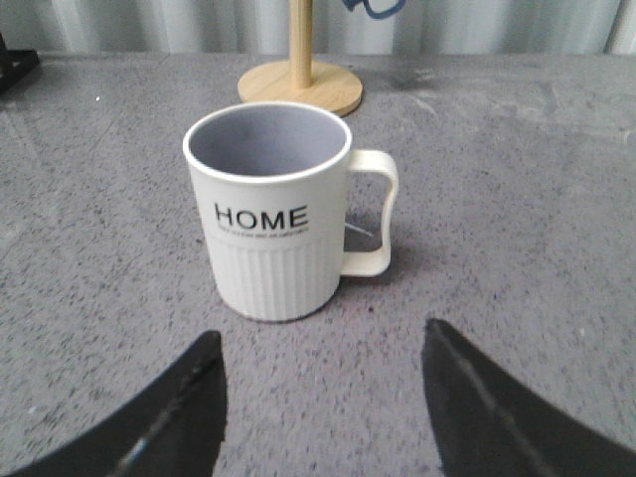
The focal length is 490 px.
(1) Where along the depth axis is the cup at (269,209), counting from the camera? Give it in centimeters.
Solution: 22.3
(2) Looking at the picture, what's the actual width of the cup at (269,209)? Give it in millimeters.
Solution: 102
